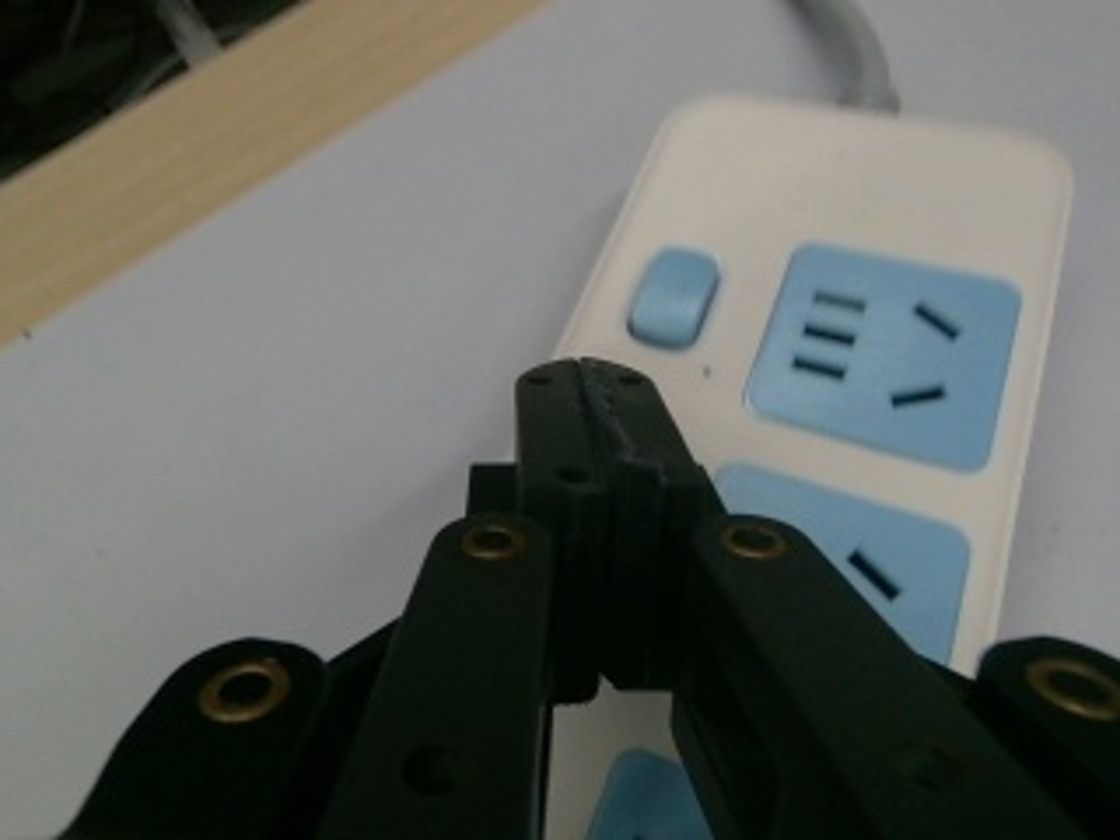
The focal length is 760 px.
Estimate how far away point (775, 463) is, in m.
0.112
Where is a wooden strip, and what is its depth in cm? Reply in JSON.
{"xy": [22, 253], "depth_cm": 24.4}
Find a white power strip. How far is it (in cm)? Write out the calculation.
Position in the image: (820, 288)
Edges: (569, 328), (1034, 410)
Span in the image = √((1034 - 569)² + (410 - 328)²) = 472 px
Physical span ≈ 7.1 cm
Depth = focal length · physical span / span in the image = 760 · 7.1 / 472 = 11.4 cm
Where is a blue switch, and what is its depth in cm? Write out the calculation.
Position in the image: (677, 285)
Edges: (638, 286), (708, 309)
Span in the image = √((708 - 638)² + (309 - 286)²) = 74 px
Physical span ≈ 1.2 cm
Depth = focal length · physical span / span in the image = 760 · 1.2 / 74 = 12.3 cm
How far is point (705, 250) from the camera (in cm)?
13.2
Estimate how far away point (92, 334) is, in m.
0.190
